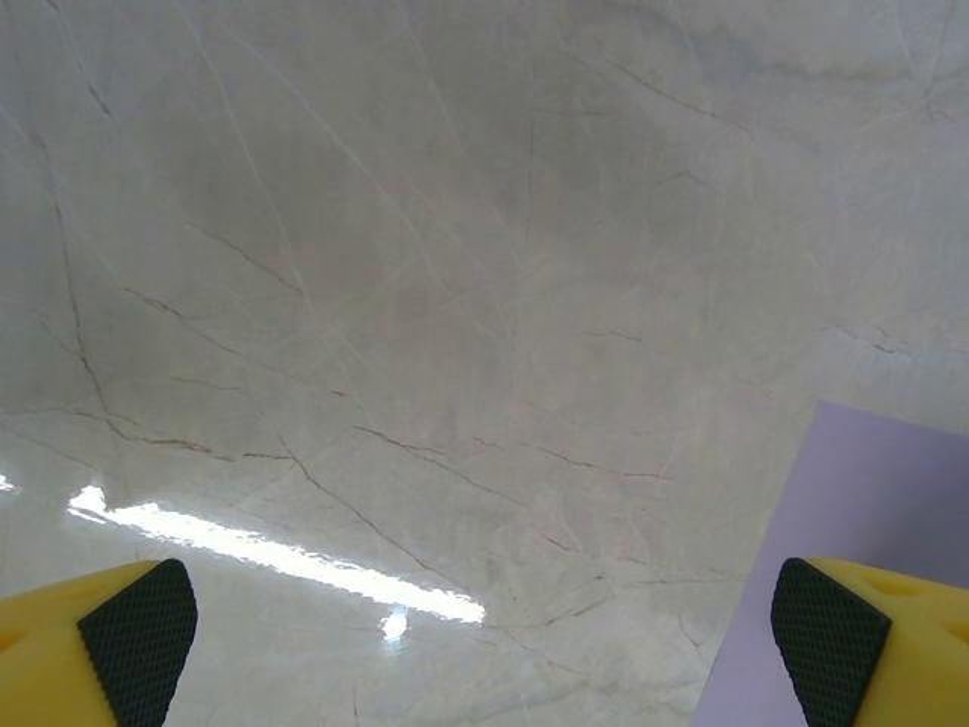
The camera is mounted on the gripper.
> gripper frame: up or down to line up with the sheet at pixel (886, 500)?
down
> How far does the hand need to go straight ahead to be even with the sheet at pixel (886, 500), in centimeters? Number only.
8.9
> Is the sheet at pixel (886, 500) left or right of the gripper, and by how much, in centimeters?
right 13.7
